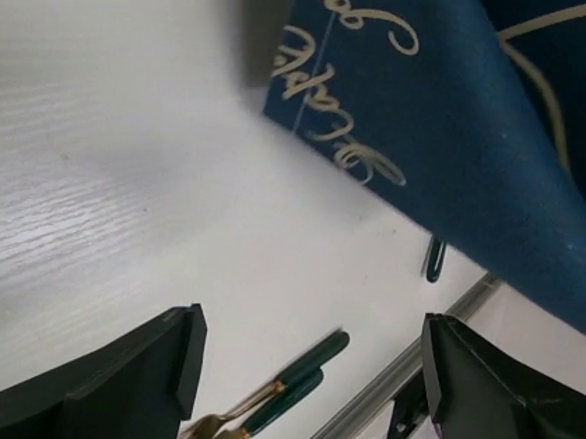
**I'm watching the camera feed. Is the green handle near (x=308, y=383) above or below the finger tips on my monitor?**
Below

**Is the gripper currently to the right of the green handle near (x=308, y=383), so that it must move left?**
Yep

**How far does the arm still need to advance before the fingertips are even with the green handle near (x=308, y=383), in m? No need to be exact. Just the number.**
0.11

